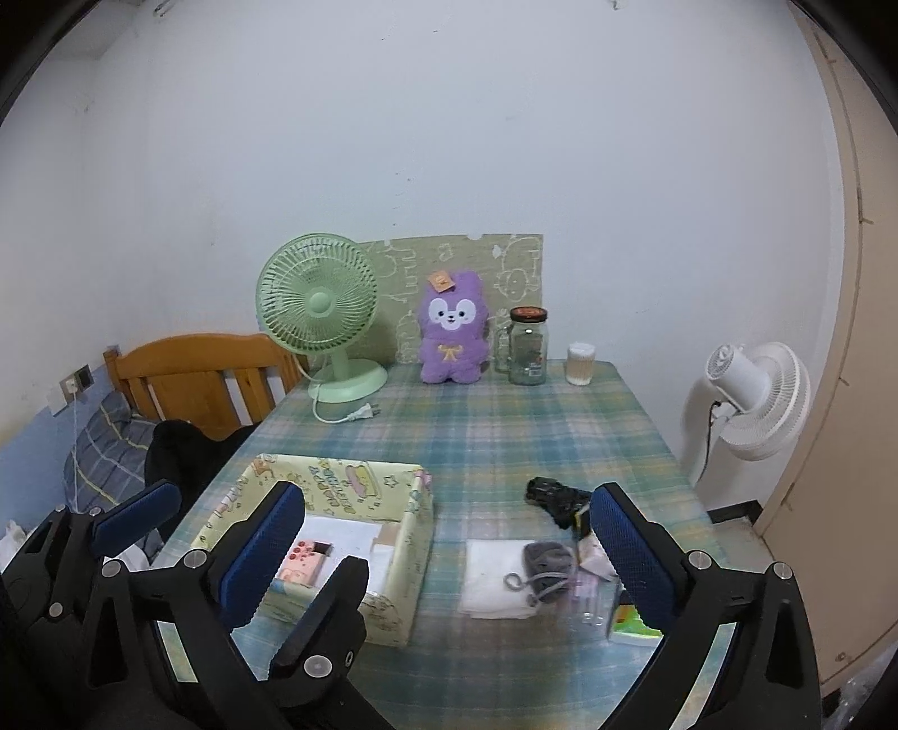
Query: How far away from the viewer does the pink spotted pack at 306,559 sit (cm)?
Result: The distance between the lens and the pink spotted pack at 306,559 is 31.4 cm.
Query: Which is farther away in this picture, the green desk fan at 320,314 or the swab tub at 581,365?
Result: From the camera's viewpoint, the farther of the green desk fan at 320,314 and the swab tub at 581,365 is the swab tub.
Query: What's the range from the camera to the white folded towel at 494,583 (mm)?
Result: From the lens, the white folded towel at 494,583 is about 278 mm away.
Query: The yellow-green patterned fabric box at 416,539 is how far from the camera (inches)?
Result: The yellow-green patterned fabric box at 416,539 appears at a camera distance of 11.0 in.
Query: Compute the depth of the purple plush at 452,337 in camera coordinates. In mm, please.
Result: In this image, the depth of the purple plush at 452,337 is roughly 653 mm.
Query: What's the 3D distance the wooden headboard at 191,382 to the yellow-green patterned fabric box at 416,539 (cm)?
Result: The vector from the wooden headboard at 191,382 to the yellow-green patterned fabric box at 416,539 has a length of 95.6 cm.
